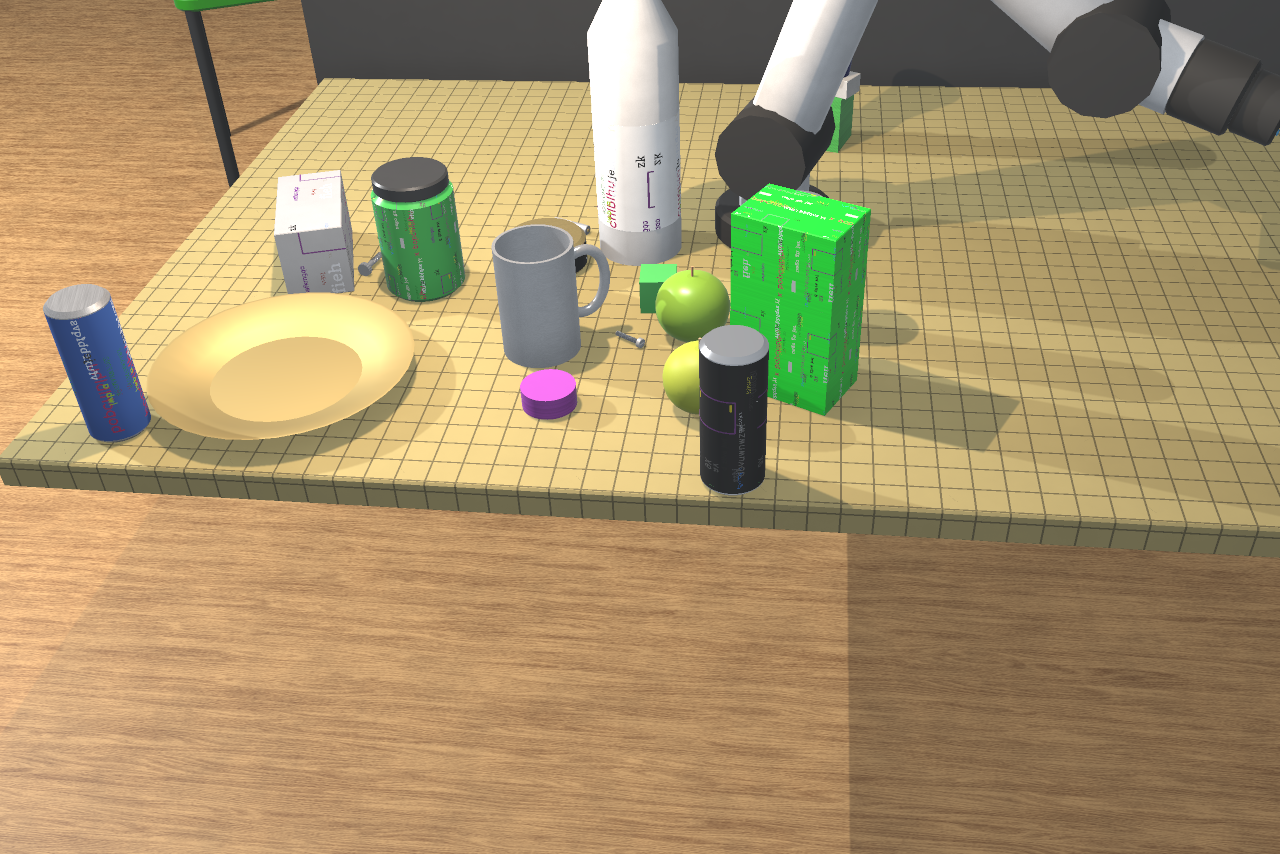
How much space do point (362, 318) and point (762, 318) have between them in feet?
1.324

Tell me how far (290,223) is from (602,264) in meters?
0.332

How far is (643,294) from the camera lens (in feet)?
4.001

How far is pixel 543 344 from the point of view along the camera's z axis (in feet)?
3.764

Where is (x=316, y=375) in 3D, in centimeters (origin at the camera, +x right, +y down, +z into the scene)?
(-30.1, -4.8, 115.9)

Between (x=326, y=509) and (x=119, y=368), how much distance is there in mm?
908

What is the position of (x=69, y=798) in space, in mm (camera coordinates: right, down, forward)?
(-698, 455, 1525)

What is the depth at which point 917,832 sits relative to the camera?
4.738ft

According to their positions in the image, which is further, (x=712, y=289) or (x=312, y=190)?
(x=312, y=190)

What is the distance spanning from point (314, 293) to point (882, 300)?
0.565 meters

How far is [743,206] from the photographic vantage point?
3.396ft

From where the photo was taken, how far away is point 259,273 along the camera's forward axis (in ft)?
4.347

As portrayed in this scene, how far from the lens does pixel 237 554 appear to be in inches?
73.62

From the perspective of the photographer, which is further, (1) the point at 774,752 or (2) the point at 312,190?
(1) the point at 774,752

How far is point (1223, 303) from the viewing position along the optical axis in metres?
1.210

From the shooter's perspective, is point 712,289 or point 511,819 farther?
point 511,819

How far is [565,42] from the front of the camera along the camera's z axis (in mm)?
1693
